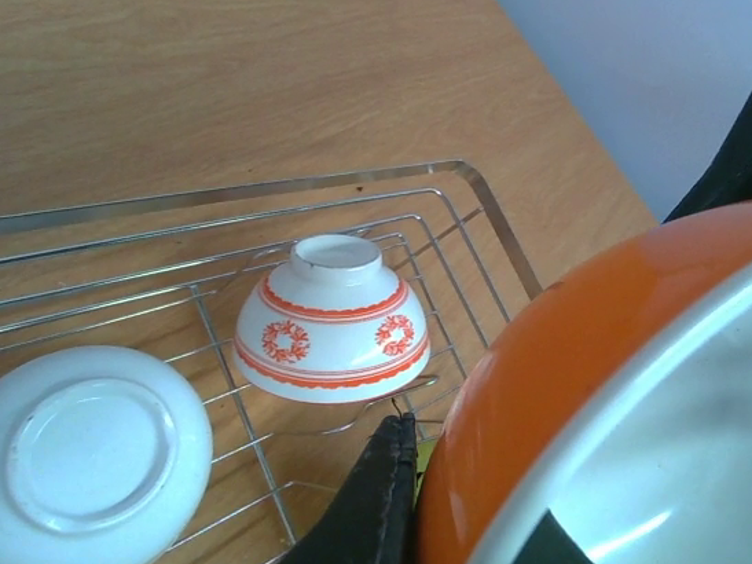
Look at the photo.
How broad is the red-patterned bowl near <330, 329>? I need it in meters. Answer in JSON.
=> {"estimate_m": 0.101}
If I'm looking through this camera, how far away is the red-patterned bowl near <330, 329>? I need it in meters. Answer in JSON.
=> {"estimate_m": 0.266}
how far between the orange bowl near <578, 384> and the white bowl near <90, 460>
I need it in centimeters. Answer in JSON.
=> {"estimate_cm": 22.8}
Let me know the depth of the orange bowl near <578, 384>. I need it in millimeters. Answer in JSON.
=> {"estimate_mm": 60}
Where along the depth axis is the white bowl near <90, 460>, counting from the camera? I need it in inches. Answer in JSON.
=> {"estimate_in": 8.4}
